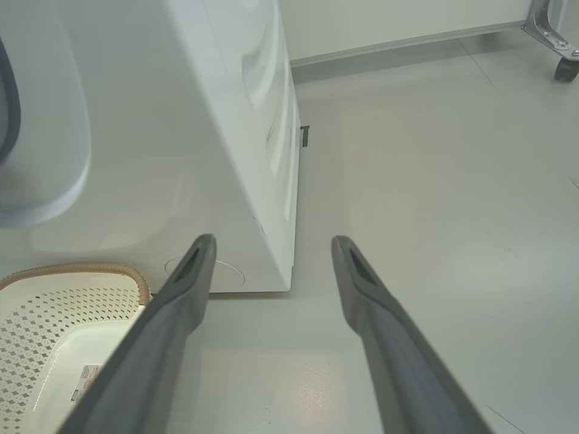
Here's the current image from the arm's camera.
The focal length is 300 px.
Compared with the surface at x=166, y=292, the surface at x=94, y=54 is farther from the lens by 11.1 centimeters.
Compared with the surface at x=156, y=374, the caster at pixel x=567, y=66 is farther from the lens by 64.7 centimeters.
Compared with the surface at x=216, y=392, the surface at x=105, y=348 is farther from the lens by 6.2 centimeters.
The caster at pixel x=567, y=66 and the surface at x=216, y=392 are 98.1 centimeters apart.
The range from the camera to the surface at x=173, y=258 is 37.7 centimeters.
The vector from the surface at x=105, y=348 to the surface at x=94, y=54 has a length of 45.5 centimeters.
